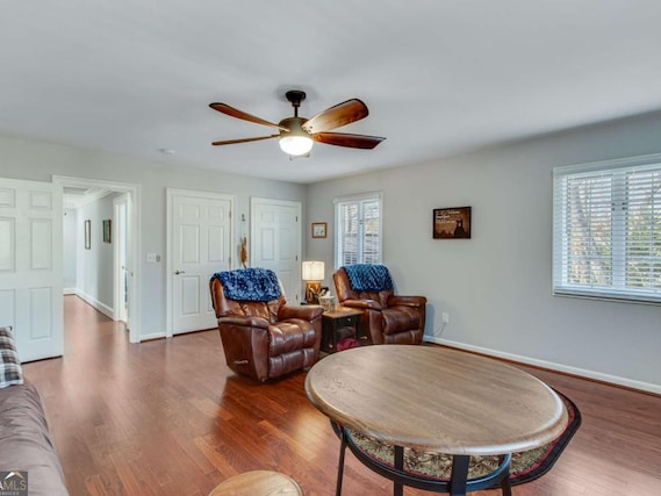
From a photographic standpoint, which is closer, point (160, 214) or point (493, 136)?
point (493, 136)

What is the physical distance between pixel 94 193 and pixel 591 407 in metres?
7.66

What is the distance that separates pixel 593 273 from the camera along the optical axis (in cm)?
333

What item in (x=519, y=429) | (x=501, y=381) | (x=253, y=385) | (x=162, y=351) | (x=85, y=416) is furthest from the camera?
(x=162, y=351)

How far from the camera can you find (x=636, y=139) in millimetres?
3075

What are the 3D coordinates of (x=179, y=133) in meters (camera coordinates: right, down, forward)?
(-1.46, -1.11, 3.42)

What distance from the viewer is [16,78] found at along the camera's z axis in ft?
7.57

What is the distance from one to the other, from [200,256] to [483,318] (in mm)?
3771

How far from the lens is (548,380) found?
3324 millimetres

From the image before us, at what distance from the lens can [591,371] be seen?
3321 mm

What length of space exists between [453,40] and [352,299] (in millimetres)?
3088

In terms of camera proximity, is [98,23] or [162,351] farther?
[162,351]

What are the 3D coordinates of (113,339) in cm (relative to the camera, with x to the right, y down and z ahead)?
(-281, 119, 457)

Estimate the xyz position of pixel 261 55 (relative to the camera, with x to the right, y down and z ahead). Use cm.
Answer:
(-39, -111, 204)

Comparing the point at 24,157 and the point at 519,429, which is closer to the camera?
the point at 519,429

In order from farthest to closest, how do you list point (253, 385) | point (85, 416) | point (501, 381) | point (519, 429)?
point (253, 385), point (85, 416), point (501, 381), point (519, 429)

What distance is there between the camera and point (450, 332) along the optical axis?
4382 mm

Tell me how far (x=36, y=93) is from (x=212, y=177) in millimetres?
2627

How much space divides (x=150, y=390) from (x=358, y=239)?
3.42 m

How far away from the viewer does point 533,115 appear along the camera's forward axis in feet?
9.79

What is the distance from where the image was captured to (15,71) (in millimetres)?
2212

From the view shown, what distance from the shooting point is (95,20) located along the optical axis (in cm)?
172

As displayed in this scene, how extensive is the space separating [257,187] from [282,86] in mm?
3313
